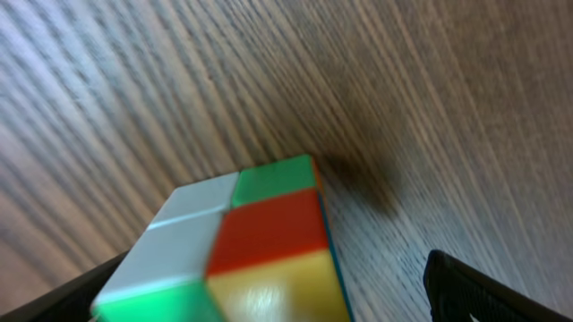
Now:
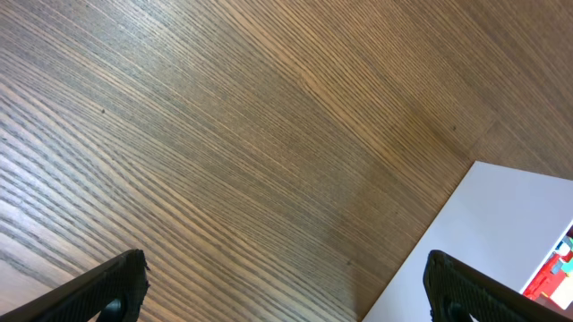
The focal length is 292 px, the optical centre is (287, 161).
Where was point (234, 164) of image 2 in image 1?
[438, 181]
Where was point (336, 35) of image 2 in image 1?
out of view
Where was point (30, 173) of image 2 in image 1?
[29, 41]
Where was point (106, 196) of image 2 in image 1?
[167, 147]
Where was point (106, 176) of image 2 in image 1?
[182, 108]
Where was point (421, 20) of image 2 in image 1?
out of view
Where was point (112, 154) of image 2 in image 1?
[212, 65]
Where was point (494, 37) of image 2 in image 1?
out of view
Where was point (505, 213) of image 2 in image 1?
out of view
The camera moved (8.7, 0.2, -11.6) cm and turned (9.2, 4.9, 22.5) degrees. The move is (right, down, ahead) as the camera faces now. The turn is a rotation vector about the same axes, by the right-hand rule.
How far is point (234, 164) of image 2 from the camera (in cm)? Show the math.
Same point in image 1: (438, 181)
Lens distortion: small
Corrected for the turn = (438, 181) rotated by (-9.2, -4.9, -22.5) degrees = (414, 173)
Disparity in x = 414 - 234 = 180 px
Pixels from centre = 414 - 287 = 127 px
Depth = (focal length * move right - pixels from centre * move ahead) / disparity = (292 * 8.7 - 127 * (-11.6)) / 180 = (2540.4 - (-1473.2)) / 180 = 4013.6 / 180 = 22.3 cm
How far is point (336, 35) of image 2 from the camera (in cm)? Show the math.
Same point in image 1: out of view, so can't triangulate
Estimated depth: about 22.0 cm
